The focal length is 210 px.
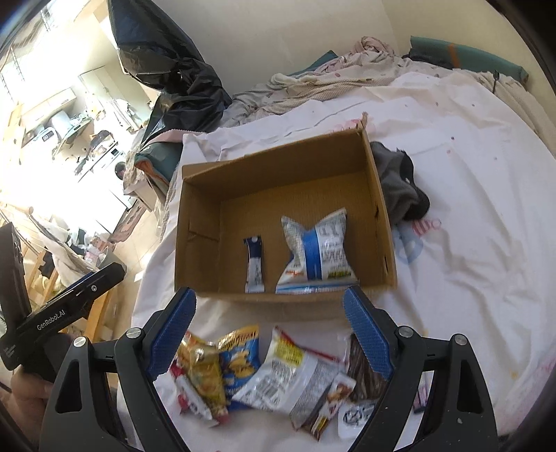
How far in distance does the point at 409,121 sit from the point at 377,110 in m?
0.132

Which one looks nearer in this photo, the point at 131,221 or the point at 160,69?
the point at 160,69

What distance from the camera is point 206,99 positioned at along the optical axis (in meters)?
0.767

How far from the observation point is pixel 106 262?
53.18 inches

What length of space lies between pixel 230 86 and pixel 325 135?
62.57 inches

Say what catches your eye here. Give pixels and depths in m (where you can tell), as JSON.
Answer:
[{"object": "white bedsheet", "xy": [468, 243]}, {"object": "dark brown packet", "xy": [364, 369], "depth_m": 0.187}, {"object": "slim blue-and-white bar wrapper", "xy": [254, 266], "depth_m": 0.329}, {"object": "puffed blue-and-white bag", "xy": [317, 254], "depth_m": 0.251}, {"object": "blue-and-yellow bag", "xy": [240, 358], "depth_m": 0.235}, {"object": "yellow bag", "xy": [205, 376], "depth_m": 0.212}]

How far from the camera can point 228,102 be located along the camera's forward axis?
1166mm

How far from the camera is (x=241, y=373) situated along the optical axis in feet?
0.741

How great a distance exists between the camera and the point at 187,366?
229mm

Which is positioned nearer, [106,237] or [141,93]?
[106,237]

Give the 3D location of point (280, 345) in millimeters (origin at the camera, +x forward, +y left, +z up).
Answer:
(213, -13, -126)

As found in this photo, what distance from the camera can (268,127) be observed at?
73.9 centimetres

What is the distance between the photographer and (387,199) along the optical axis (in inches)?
11.17

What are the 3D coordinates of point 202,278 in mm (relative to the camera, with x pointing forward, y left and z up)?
(334, 110, -77)

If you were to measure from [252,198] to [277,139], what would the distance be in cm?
34.6

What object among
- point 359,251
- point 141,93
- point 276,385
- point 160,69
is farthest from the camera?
point 141,93

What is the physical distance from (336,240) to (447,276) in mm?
171

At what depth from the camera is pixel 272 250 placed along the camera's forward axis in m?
0.339
